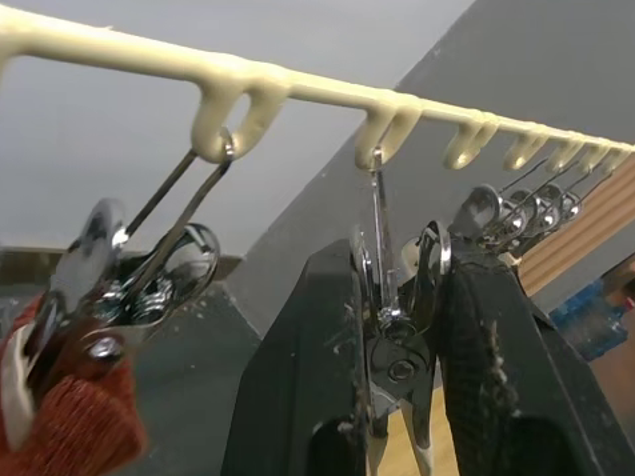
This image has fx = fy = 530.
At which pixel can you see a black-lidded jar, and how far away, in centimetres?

Not visible

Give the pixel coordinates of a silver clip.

(395,358)

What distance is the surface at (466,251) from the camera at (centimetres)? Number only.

8.9

